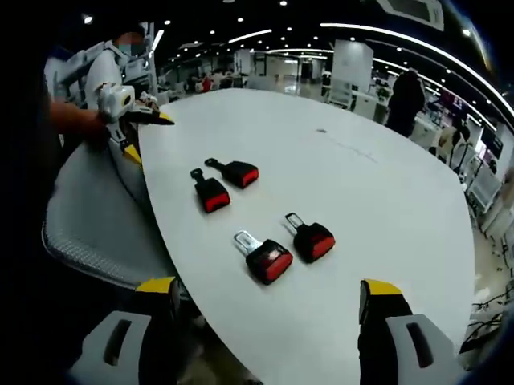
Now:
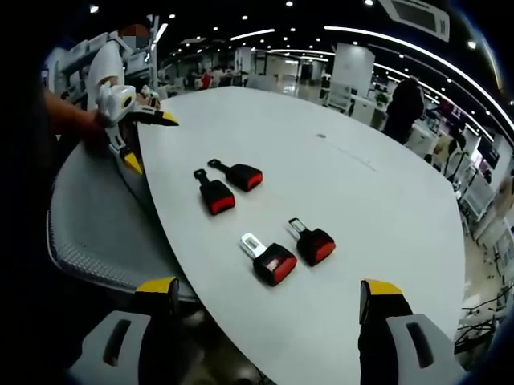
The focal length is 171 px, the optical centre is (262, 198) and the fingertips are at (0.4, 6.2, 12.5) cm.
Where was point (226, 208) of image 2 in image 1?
[220, 205]
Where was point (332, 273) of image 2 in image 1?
[330, 270]
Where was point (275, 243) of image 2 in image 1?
[268, 239]
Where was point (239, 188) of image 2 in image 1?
[235, 185]
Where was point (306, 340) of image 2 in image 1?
[302, 339]
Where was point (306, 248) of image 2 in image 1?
[303, 244]
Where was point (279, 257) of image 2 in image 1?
[273, 254]
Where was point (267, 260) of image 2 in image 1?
[260, 257]
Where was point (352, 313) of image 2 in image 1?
[352, 308]
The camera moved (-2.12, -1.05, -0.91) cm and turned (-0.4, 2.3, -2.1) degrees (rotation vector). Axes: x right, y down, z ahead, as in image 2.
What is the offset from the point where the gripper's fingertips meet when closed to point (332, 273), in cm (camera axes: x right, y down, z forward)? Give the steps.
In image 1: (330, 270)
Lens distortion: too large to triangulate
Depth ≈ 23.7 cm
Right of the camera ≈ 11.1 cm
Down from the camera ≈ 12.0 cm
From the fingertips = (right, down, depth) − fingertips = (11.1, 12.0, 23.7) − (0.4, 6.2, 12.5) = (10.7, 5.8, 11.2) cm
Is that point where the fingertips would close? no
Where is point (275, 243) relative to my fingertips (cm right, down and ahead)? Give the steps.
In image 1: (268, 239)
Lens distortion: small
With the camera's turn undone = (268, 239) rotated by (0.4, -2.3, 2.1) degrees = (260, 238)
Disparity in x = 260 − 275 = -15 px
Pixels from centre = 260 − 262 = -2 px
Depth = (focal length × move right − pixels from centre × move ahead) / disparity = (171 × (-2.12) − (-2) × (-0.91)) / (-15) = (-362.52 − 1.82) / (-15) = -364.34 / (-15) = 24.3 cm
Right of the camera = (x − centre x) × depth / focal length = (275 − 262) × 24.3 / 171 = 1.8 cm
Down from the camera = (y − centre y) × depth / focal length = (243 − 198) × 24.3 / 171 = 6.4 cm
From the fingertips = (right, down, depth) − fingertips = (1.8, 6.4, 24.3) − (0.4, 6.2, 12.5) = (1.4, 0.2, 11.8) cm
Is that point where the fingertips would close? no
